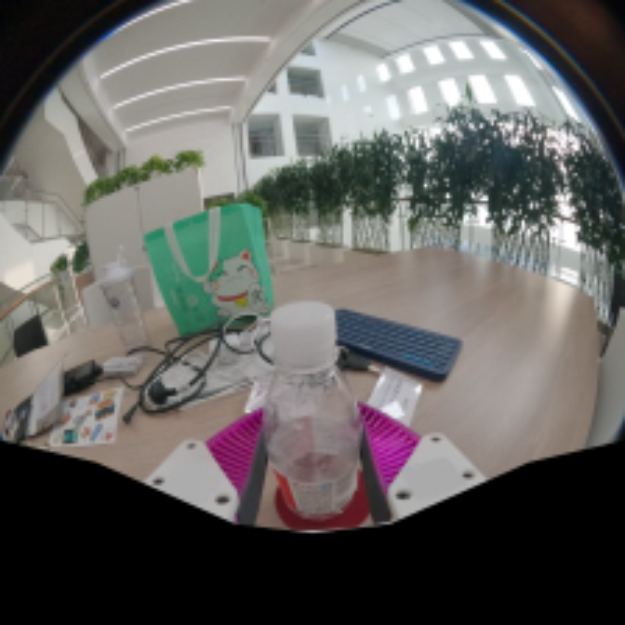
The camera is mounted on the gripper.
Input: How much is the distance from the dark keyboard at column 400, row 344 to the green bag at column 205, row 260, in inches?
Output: about 15.6 inches
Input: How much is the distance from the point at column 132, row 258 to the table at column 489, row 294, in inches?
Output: about 116.3 inches
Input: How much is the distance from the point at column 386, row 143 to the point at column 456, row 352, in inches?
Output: about 97.9 inches
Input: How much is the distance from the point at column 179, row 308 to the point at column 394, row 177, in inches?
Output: about 94.5 inches
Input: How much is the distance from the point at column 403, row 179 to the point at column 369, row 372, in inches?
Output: about 92.9 inches
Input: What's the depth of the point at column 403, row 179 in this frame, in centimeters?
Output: about 206.0 centimeters
